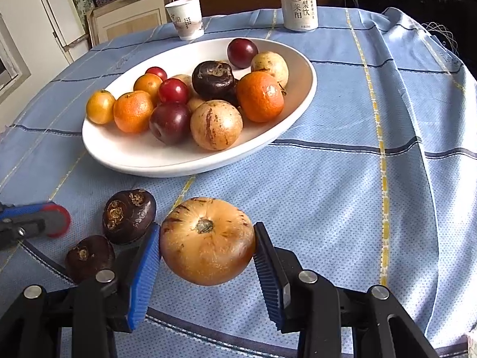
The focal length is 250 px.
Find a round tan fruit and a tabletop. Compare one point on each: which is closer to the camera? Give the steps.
Round tan fruit: pixel (207, 240), depth: about 10.7 cm
Tabletop: pixel (390, 181), depth: about 15.7 cm
Depths: 10.7 < 15.7
Closer: round tan fruit
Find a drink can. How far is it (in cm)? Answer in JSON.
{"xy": [298, 7], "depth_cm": 34.8}
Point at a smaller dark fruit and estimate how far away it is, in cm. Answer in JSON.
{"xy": [90, 257], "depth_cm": 15.8}
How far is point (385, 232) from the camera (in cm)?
13.3
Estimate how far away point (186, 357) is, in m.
0.12
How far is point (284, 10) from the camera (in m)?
0.38
